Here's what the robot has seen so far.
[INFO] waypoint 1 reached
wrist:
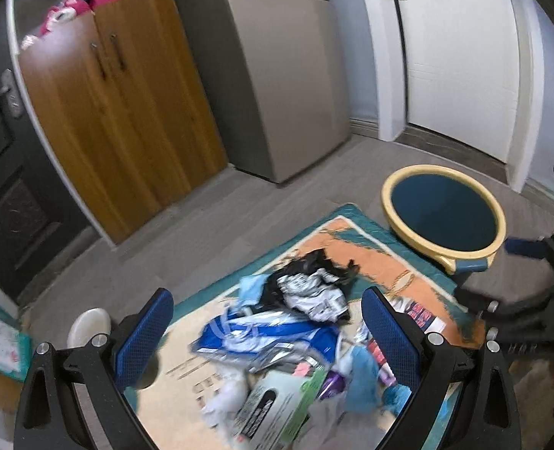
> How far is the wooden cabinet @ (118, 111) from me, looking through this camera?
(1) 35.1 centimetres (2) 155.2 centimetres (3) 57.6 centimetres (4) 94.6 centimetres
(3)
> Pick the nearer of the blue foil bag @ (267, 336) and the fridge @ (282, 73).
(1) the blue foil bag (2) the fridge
(1)
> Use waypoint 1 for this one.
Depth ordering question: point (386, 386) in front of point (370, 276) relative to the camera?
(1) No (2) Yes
(2)
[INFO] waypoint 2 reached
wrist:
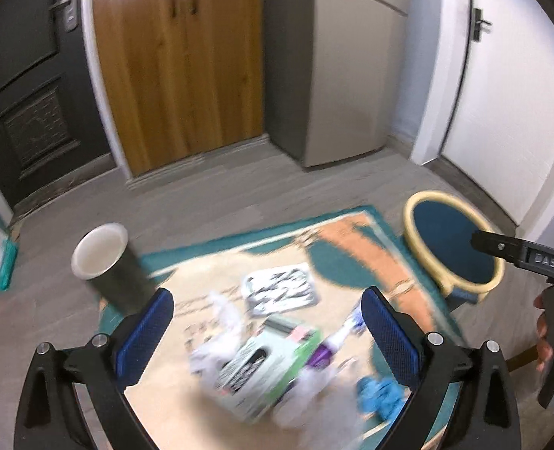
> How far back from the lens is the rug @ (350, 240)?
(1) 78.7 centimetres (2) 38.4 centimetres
(2)
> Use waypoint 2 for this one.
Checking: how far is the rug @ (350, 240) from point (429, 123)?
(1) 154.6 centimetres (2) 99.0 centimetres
(2)
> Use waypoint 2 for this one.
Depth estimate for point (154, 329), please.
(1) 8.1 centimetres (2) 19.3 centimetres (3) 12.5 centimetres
(1)
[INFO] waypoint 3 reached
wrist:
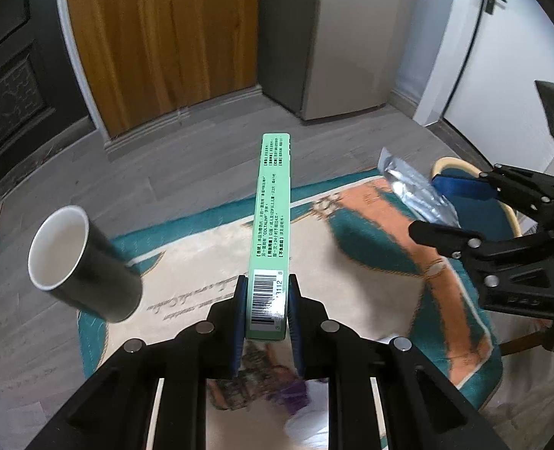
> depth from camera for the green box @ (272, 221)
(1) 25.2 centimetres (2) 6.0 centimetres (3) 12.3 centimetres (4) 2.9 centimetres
(3)
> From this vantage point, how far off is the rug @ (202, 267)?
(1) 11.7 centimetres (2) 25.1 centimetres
(2)
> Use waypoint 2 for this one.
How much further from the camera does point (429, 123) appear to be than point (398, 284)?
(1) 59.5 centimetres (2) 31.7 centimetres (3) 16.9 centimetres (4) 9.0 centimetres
(1)
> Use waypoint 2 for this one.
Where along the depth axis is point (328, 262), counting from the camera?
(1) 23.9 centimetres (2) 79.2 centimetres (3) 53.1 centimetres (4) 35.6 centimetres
(4)
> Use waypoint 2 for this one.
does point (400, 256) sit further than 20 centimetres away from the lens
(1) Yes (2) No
(1)
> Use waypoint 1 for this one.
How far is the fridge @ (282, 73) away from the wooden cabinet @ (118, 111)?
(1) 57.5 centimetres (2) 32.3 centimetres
(1)
